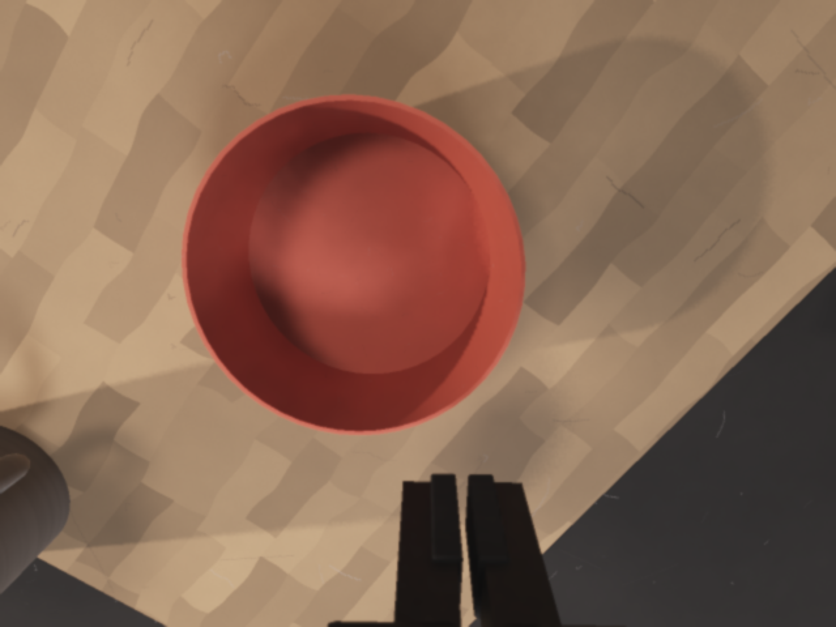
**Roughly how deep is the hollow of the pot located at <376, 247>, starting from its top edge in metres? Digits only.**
0.045

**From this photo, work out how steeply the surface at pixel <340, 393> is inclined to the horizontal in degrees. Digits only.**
88

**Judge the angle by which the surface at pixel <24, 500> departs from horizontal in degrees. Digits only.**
87

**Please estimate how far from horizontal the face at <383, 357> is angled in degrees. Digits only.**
0

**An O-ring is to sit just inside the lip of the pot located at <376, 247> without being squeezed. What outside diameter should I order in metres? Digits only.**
0.098

